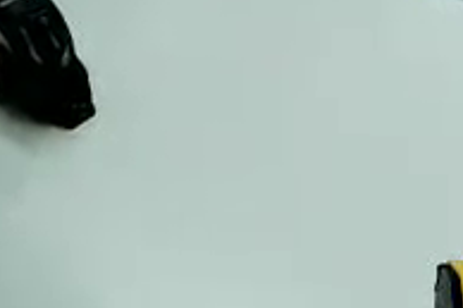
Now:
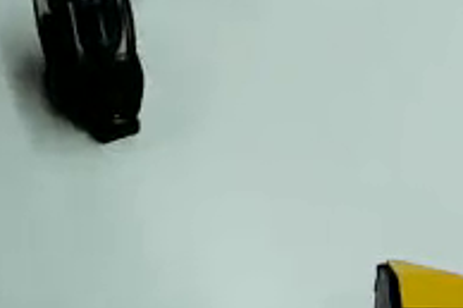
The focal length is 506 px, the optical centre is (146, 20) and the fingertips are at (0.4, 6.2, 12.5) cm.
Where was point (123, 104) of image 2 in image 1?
[78, 96]
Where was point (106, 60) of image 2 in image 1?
[57, 66]
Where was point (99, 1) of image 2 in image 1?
[45, 20]
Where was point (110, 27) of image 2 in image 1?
[58, 38]
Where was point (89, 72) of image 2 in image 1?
[50, 76]
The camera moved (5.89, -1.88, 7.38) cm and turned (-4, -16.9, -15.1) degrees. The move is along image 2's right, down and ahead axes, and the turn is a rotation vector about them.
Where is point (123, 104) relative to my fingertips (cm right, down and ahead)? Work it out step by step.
In image 1: (78, 96)
Lens distortion: small
With the camera's turn undone = (78, 96) rotated by (4, 16.9, 15.1) degrees = (214, 60)
Shift in x = 214 - 123 = 91 px
Pixels from centre = 214 - 146 = 68 px
Depth = (focal length * move right - pixels from centre * move ahead) / shift = (506 * 5.89 - 68 * 7.38) / 91 = (2980.34 - 501.84) / 91 = 2478.5 / 91 = 27.2 cm
Right of the camera = (x - centre x) * depth / focal length = (123 - 146) * 27.2 / 506 = -1.2 cm
Down from the camera = (y - centre y) * depth / focal length = (104 - 20) * 27.2 / 506 = 4.5 cm
Offset = (right, down, depth) - fingertips = (-1.2, 4.5, 27.2) - (0.4, 6.2, 12.5) = (-1.6, -1.7, 14.7) cm
Is that point where the fingertips would close? no
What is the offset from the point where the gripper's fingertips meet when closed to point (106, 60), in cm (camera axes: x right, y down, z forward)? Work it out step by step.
In image 1: (57, 66)
Lens distortion: small
With the camera's turn undone = (57, 66) rotated by (4, 16.9, 15.1) degrees = (202, 26)
Shift in x = 202 - 106 = 96 px
Pixels from centre = 202 - 146 = 56 px
Depth = (focal length * move right - pixels from centre * move ahead) / shift = (506 * 5.89 - 56 * 7.38) / 96 = (2980.34 - 413.28) / 96 = 2567.06 / 96 = 26.7 cm
Right of the camera = (x - centre x) * depth / focal length = (106 - 146) * 26.7 / 506 = -2.1 cm
Down from the camera = (y - centre y) * depth / focal length = (60 - 20) * 26.7 / 506 = 2.1 cm
Offset = (right, down, depth) - fingertips = (-2.1, 2.1, 26.7) - (0.4, 6.2, 12.5) = (-2.5, -4.1, 14.2) cm
Is that point where the fingertips would close? no
